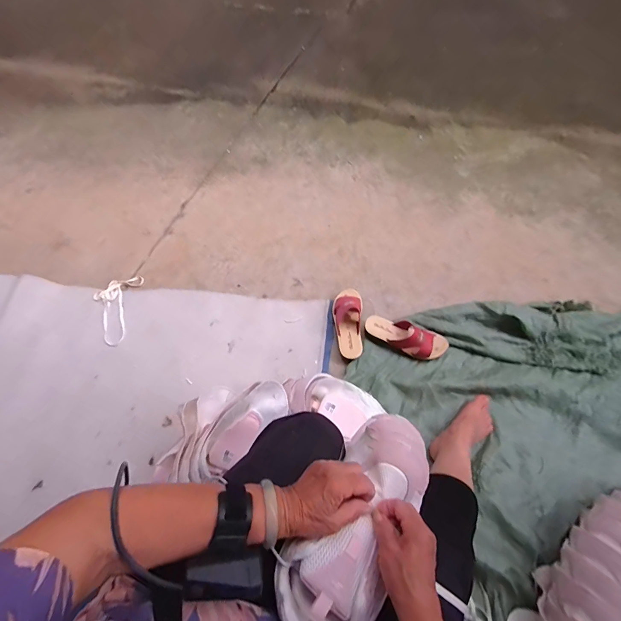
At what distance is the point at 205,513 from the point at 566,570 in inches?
27.81

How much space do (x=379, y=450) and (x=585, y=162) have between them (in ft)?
5.01

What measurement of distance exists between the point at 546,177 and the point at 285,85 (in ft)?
4.24

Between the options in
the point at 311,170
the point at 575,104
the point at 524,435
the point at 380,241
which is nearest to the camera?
the point at 524,435

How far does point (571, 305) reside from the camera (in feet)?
3.09

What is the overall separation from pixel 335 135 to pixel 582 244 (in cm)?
103.8

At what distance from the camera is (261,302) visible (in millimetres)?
1037

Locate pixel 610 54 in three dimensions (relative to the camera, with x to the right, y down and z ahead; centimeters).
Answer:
(144.4, -123.0, 159.0)

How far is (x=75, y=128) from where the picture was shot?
1.53 meters

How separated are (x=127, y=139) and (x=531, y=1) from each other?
2372 mm

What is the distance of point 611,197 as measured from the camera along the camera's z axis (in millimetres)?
1227

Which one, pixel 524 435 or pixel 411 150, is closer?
pixel 524 435

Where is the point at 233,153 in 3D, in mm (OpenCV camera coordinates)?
(-332, -673, 1421)

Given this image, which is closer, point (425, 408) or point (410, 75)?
point (425, 408)

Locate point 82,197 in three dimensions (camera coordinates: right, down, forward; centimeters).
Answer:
(-88.0, -43.4, 127.5)

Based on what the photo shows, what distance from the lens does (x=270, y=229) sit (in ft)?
3.88

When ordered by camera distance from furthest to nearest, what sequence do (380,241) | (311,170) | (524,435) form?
(311,170) > (380,241) > (524,435)

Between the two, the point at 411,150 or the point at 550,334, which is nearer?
the point at 550,334

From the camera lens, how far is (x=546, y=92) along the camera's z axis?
5.213 feet

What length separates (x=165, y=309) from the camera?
103.5 cm

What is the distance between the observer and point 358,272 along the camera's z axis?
1102 mm

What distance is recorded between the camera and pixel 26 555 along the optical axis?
229 mm

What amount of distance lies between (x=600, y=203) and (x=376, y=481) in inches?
55.83
